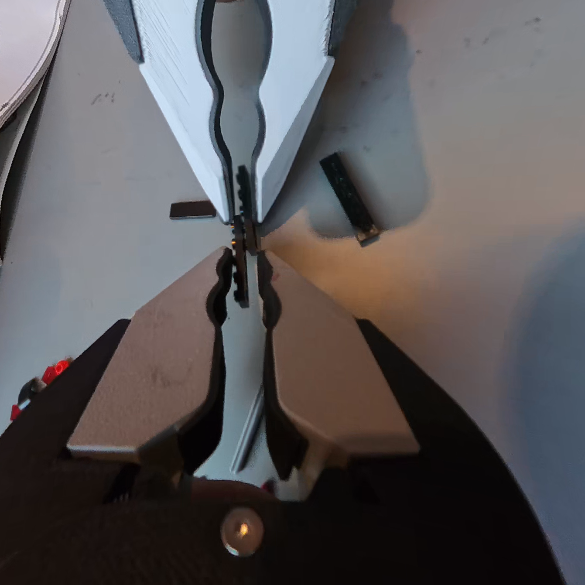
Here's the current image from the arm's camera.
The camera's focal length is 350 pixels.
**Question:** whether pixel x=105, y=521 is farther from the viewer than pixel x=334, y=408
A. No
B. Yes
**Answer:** A

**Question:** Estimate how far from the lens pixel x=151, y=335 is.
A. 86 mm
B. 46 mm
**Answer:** A

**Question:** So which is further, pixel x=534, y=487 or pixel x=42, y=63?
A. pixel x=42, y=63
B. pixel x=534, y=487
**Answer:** A

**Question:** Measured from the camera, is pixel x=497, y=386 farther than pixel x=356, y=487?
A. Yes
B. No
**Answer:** A

